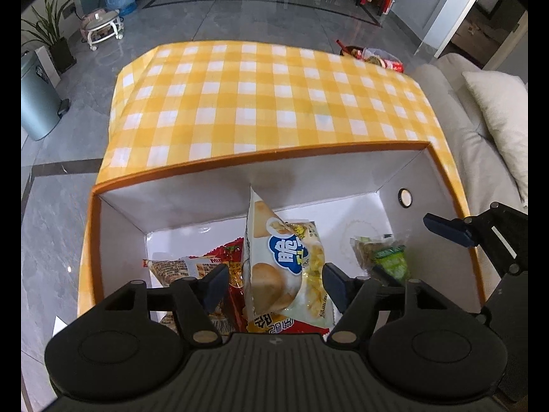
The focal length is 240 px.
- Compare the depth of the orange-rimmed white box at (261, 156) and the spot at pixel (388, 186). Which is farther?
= spot at pixel (388, 186)
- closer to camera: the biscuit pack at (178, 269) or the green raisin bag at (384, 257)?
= biscuit pack
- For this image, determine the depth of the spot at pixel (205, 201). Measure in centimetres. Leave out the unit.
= 19.6
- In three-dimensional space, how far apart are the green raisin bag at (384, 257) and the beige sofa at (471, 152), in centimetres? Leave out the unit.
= 49.0
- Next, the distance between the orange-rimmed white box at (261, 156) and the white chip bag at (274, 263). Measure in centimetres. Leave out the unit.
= 7.1
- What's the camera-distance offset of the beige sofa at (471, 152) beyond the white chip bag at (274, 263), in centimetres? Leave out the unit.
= 28.8
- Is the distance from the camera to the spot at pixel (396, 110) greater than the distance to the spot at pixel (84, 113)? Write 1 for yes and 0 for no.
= 0
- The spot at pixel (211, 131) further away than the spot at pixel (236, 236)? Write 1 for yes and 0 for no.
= 1
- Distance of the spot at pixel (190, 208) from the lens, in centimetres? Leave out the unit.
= 20.0
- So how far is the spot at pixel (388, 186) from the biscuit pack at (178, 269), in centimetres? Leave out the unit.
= 24.7
